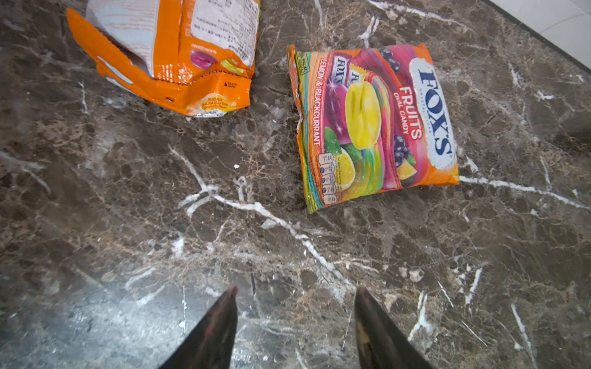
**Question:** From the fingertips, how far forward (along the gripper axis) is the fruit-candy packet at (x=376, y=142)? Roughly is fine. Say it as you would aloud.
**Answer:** one hundred five millimetres

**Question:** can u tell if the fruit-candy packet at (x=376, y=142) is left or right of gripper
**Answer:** right

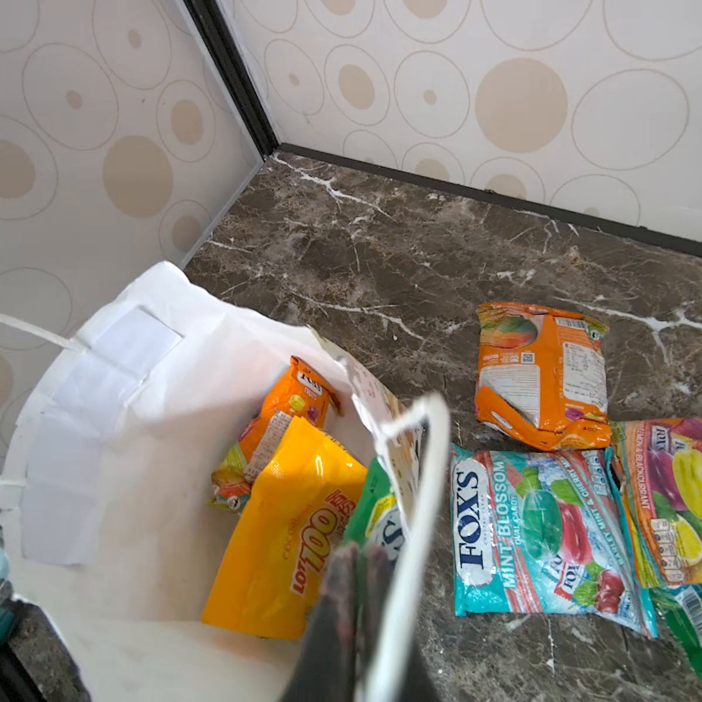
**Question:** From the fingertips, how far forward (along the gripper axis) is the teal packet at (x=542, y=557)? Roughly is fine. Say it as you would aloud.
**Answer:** one hundred forty-nine millimetres

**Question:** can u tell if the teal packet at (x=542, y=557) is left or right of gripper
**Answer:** right

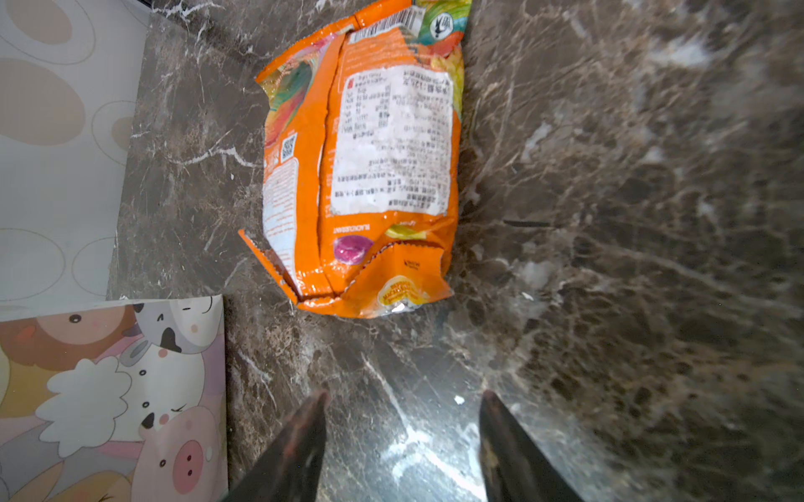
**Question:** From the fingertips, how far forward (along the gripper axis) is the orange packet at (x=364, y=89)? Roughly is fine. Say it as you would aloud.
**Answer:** seventy-one millimetres

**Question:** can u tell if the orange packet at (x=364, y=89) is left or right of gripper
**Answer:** left

